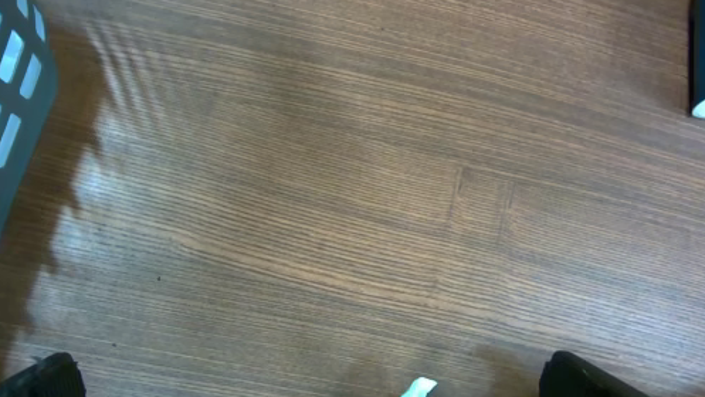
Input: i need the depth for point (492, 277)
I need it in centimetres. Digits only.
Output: 30.2
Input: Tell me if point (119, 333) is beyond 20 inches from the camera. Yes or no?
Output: no
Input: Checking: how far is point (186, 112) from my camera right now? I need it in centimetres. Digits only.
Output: 27.8
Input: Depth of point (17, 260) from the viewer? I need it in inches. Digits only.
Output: 9.7
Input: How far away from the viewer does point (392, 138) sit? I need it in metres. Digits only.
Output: 0.301
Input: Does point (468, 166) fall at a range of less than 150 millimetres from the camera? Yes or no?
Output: no
